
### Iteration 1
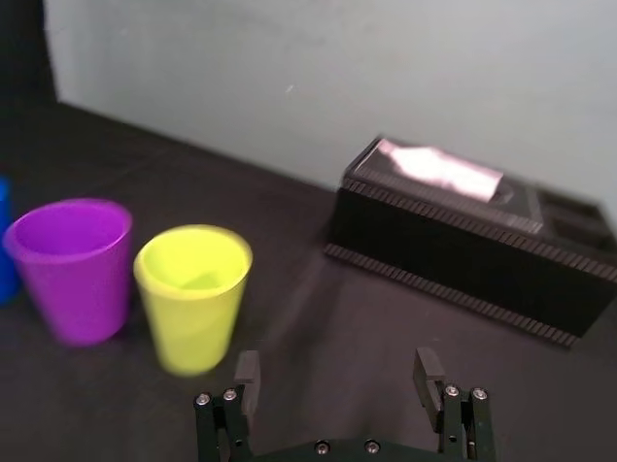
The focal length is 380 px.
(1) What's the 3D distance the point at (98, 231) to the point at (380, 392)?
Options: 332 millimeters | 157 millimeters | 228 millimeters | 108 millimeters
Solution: 228 millimeters
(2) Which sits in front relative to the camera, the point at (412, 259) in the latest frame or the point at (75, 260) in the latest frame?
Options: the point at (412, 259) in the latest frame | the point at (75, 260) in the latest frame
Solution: the point at (75, 260) in the latest frame

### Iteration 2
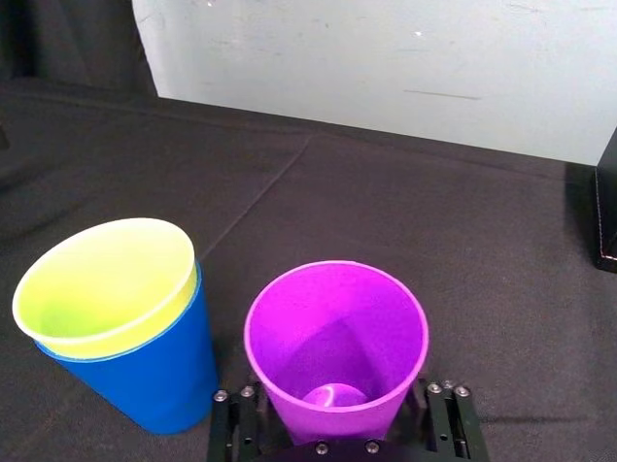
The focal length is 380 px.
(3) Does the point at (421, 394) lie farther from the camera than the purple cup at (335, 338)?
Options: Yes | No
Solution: No

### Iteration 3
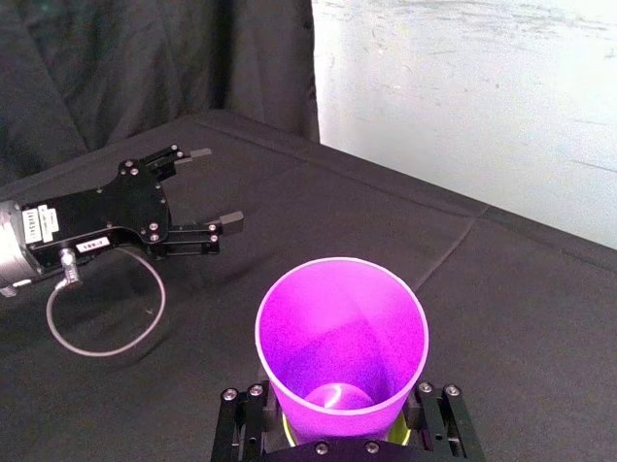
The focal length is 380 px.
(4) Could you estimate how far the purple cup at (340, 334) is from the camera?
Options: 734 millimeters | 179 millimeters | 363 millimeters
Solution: 179 millimeters

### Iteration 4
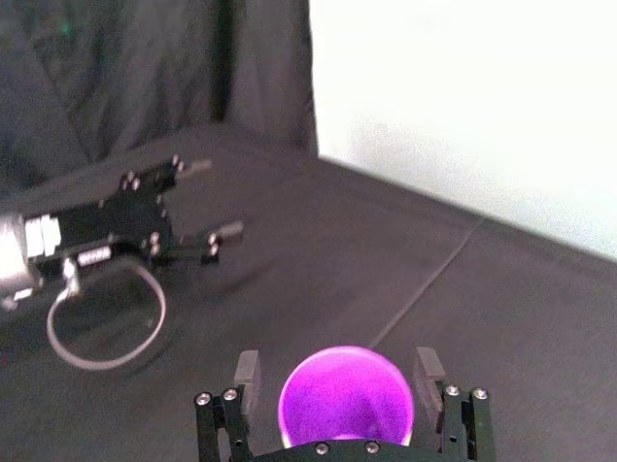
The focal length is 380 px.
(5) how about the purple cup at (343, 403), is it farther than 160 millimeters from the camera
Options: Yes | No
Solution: Yes
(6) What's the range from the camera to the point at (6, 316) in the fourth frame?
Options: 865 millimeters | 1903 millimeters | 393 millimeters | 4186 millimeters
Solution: 393 millimeters
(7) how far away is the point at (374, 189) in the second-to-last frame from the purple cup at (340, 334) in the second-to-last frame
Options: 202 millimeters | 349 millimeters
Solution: 349 millimeters
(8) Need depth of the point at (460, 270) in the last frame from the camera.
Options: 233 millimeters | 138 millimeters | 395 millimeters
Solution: 395 millimeters
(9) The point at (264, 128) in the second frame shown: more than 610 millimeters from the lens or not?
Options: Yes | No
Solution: No
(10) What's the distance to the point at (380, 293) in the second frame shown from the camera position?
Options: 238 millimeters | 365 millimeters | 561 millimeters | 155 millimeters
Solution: 155 millimeters
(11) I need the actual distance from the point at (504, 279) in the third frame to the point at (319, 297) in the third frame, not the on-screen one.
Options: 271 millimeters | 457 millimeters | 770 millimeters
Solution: 271 millimeters
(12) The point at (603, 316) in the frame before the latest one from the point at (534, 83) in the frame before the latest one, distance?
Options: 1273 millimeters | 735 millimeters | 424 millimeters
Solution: 424 millimeters
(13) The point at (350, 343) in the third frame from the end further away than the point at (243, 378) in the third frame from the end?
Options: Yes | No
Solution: No
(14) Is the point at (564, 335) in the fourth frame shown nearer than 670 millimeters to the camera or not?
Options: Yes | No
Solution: Yes
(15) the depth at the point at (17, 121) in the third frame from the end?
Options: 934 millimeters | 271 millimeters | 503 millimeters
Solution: 503 millimeters
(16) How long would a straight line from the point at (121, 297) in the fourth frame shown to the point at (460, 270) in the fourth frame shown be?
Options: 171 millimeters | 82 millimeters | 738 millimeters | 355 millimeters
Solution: 355 millimeters
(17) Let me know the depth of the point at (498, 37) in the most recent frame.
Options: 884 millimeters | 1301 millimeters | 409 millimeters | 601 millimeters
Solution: 601 millimeters
